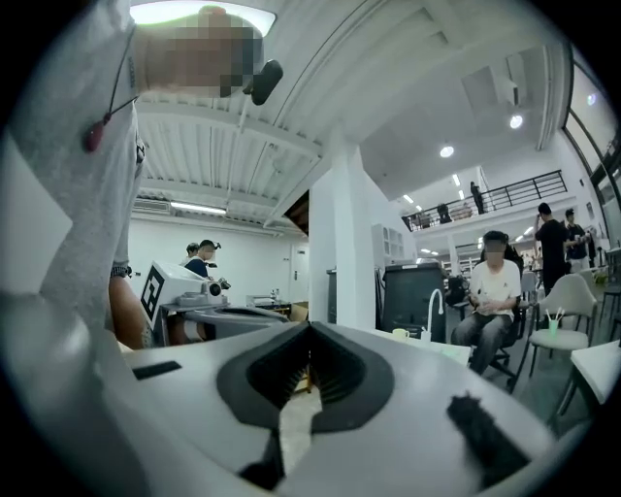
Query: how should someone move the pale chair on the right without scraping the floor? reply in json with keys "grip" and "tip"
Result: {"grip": "hold it by both sides of the seat or the backrest", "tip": "lift it clear of the floor instead of dragging it"}
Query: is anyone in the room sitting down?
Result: yes, someone is
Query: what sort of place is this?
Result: a big indoor workspace with an upper level
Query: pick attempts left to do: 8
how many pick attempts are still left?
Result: there are 8 pick attempts left.
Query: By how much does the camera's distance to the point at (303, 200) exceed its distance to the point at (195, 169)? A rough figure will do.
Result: ~97 centimeters.
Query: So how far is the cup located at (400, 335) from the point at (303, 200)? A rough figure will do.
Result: ~270 centimeters.
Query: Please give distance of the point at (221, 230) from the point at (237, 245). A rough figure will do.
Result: ~59 centimeters.
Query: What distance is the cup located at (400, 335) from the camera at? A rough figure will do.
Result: ~75 centimeters.
